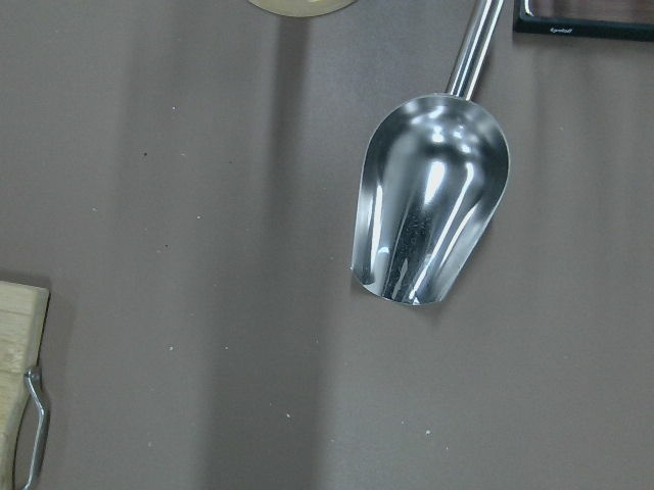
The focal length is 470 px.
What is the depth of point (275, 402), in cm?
35.5
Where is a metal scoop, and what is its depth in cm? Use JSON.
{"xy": [434, 176], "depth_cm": 33.0}
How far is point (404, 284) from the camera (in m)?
0.339
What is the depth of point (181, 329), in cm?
36.6
